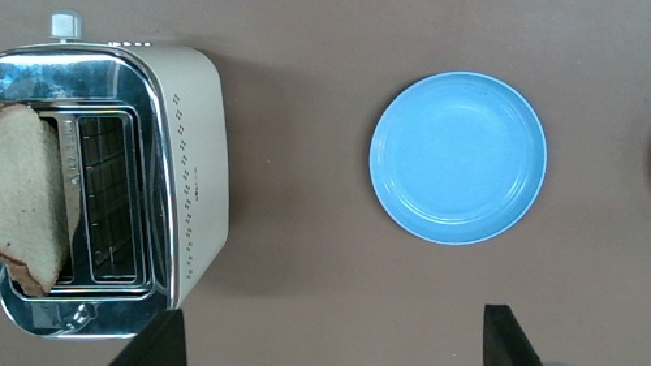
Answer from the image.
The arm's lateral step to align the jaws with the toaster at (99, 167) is 213 millimetres left.
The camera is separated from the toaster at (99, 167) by 414 millimetres.
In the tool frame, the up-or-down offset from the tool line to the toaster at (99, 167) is 8 millimetres up.
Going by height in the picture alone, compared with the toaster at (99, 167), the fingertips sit lower.
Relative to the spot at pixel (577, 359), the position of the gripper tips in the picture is higher.
